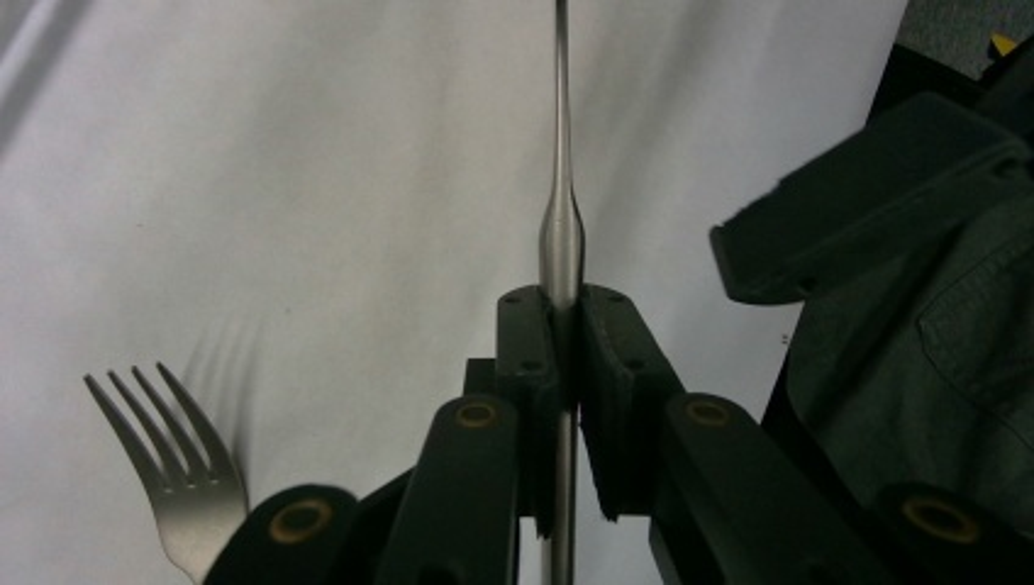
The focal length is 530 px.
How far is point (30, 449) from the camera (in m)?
0.14
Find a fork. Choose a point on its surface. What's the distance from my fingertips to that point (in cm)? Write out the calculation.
Where the fingertips would meet: at (561, 327), depth ≈ 11.4 cm
Fork: at (196, 493), depth ≈ 14.4 cm
Forward = object depth - fingertip depth = 14.4 - 11.4 = 3.0 cm
Right of the fingertips ≈ -9.8 cm
Down from the fingertips ≈ 4.8 cm
Straight-line distance = √(forward² + right² + down²) = √(3.0² + (-9.8)² + 4.8²) = 11.3 cm
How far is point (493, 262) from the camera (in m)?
0.16
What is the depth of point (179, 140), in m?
0.15
